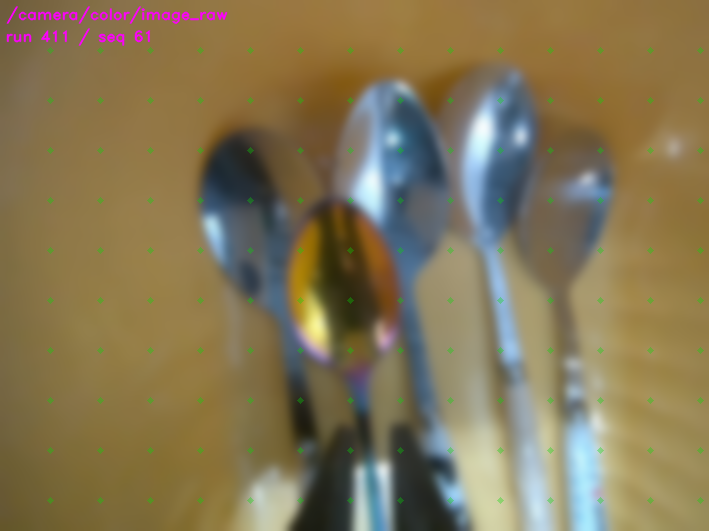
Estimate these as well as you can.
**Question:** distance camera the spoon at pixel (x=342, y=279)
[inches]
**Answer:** It's roughly 3.3in from the lens.

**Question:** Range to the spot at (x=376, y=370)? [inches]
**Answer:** I'd say 4.0in.

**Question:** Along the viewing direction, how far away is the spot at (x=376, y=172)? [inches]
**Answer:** That's 3.2in.

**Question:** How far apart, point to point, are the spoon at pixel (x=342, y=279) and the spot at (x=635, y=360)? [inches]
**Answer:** Looks like 4.3in.

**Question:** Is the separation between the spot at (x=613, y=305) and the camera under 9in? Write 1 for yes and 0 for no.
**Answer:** 1

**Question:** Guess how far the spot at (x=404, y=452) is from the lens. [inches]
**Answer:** It's about 3.0in away.

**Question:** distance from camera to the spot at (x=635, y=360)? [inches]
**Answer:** I'd say 3.9in.

